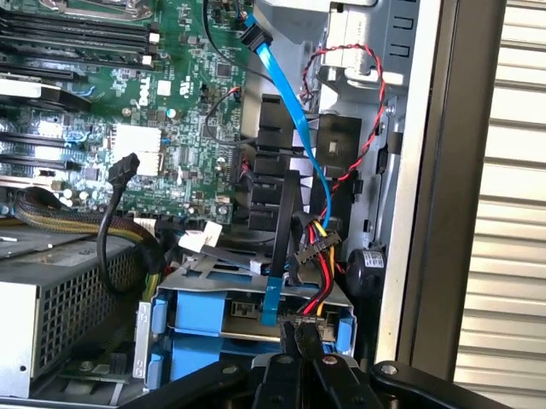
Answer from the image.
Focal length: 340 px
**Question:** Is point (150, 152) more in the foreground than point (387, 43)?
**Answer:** No

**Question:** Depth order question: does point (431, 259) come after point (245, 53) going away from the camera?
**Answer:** No

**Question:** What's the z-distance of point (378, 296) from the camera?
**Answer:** ~197mm

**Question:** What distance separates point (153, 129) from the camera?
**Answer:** ~312mm

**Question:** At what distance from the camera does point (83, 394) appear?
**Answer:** ~194mm

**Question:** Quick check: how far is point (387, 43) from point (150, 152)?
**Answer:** ~220mm

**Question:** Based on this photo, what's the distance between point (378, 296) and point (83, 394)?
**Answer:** ~182mm

